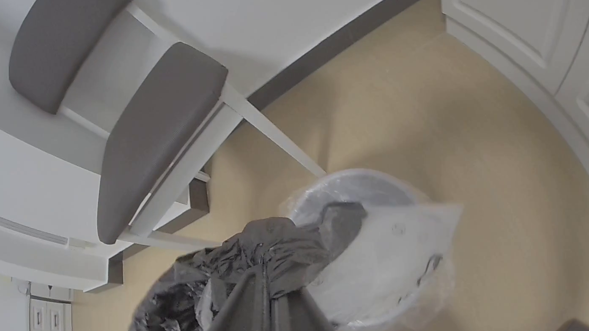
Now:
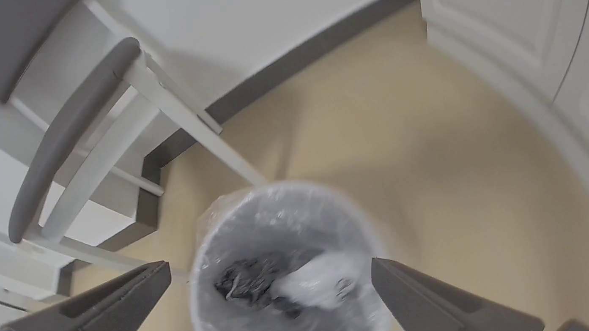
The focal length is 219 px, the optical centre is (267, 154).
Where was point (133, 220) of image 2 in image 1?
[188, 207]
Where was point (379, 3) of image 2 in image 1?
out of view
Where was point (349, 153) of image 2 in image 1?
[383, 137]
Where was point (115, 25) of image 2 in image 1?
[160, 30]
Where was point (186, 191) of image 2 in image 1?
[232, 175]
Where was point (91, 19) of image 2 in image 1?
[135, 26]
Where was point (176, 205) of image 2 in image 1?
[225, 188]
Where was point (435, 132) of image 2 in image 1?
[455, 118]
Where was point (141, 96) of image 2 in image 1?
[227, 106]
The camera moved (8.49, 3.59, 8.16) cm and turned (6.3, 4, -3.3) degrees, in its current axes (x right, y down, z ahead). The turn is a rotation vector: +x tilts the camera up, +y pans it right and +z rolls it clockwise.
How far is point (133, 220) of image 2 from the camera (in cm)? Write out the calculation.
In image 1: (188, 207)
Lens distortion: too large to triangulate
Depth by eye ≈ 62.7 cm
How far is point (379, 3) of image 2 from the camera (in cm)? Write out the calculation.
In image 1: out of view, so can't triangulate
Depth by eye ≈ 62.0 cm
